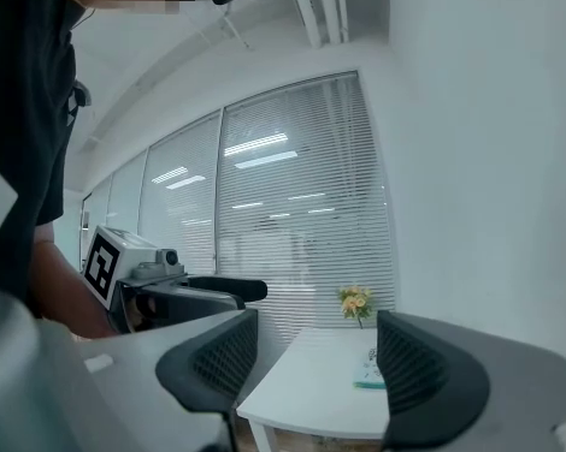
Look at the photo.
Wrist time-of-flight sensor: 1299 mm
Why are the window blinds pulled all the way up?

They aren't; the blinds are down.

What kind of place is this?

It looks like a bright indoor room, perhaps an office, with white walls and large windows.

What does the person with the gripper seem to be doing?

Possibly demonstrating a task with hand-held grippers.

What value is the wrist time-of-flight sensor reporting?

The wrist time-of-flight sensor reads 1299 mm.

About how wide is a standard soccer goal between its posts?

A standard soccer goal is about 7.32 metres wide between the posts.

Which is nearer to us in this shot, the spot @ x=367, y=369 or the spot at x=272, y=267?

The spot @ x=367, y=369

